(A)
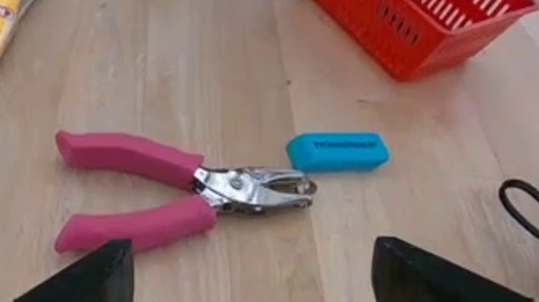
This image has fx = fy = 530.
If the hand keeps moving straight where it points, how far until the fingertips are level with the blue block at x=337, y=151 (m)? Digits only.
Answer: 0.191
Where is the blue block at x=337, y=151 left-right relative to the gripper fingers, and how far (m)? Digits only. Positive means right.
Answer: 0.066
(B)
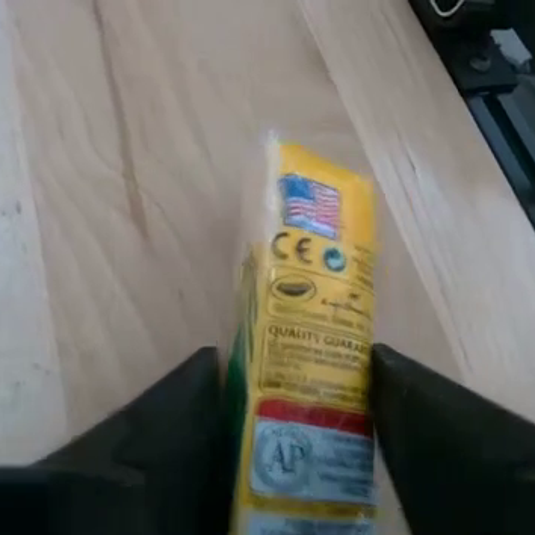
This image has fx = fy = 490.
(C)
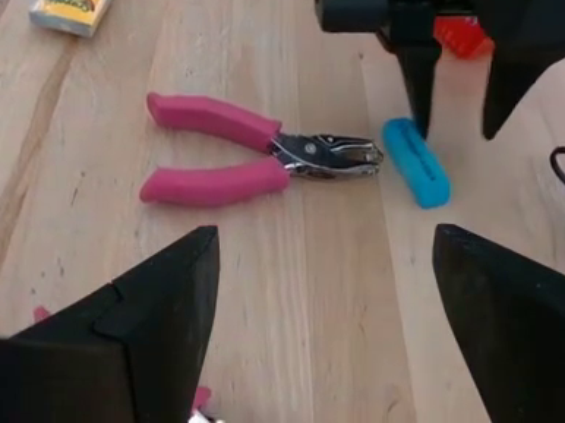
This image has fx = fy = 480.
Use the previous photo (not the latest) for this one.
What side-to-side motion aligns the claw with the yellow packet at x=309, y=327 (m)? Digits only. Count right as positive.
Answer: 0.002
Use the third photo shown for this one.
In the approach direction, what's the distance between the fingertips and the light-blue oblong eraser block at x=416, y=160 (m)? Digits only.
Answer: 0.167
